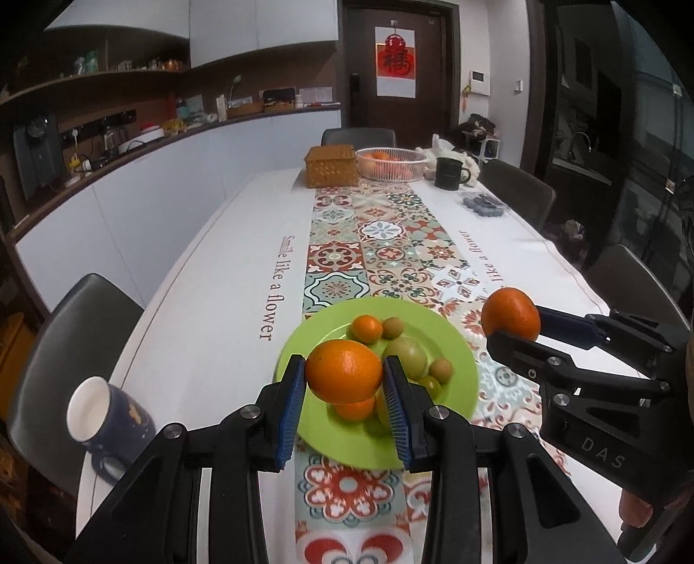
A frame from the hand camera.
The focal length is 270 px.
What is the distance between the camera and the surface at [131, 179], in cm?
75.7 centimetres
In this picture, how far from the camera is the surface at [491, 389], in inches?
10.2 inches
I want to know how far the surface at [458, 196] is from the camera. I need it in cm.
71.8 centimetres
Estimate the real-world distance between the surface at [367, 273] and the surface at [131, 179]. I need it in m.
1.063 metres
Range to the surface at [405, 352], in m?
0.256 metres
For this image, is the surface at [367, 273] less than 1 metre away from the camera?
yes
